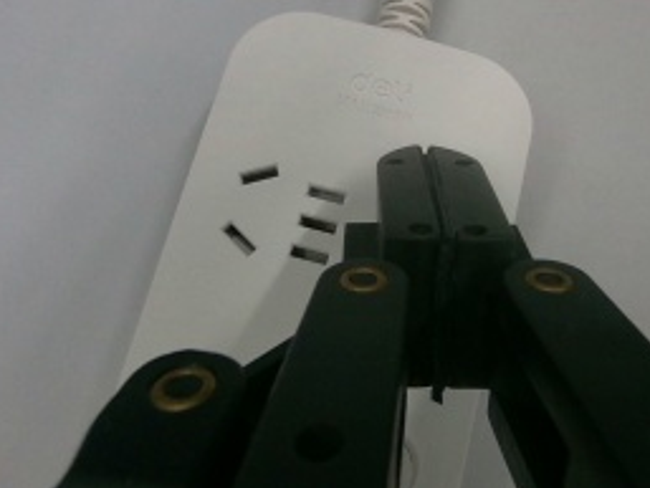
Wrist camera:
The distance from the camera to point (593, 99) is 146 mm.
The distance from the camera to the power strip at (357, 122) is 117 mm.
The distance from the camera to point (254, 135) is 118 mm.
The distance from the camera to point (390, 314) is 69 mm.
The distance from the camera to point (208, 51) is 155 mm.
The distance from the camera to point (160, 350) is 112 mm.
